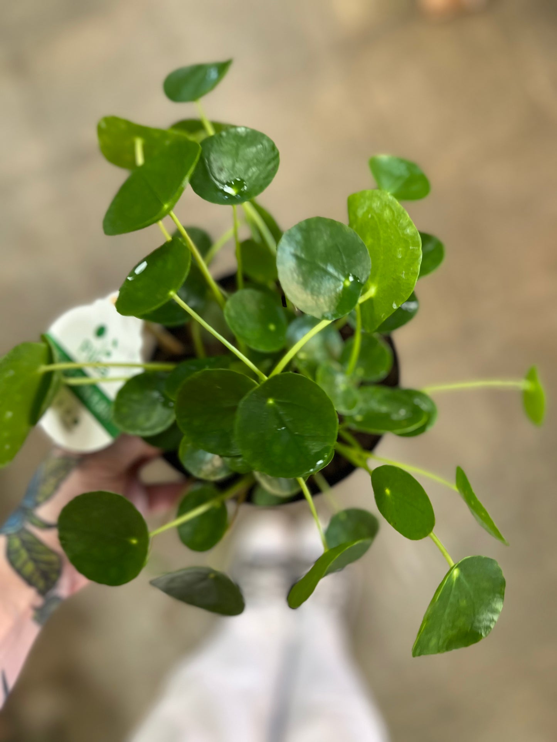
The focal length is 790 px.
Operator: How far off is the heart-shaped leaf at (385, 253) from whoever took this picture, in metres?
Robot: The heart-shaped leaf at (385, 253) sits about 0.278 m away.
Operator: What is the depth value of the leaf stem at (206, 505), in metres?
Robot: I'd estimate 0.347 m.
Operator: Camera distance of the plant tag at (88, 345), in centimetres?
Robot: The plant tag at (88, 345) sits about 39.6 cm away.
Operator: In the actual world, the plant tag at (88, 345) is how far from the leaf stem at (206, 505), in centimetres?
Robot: Roughly 10.7 cm.
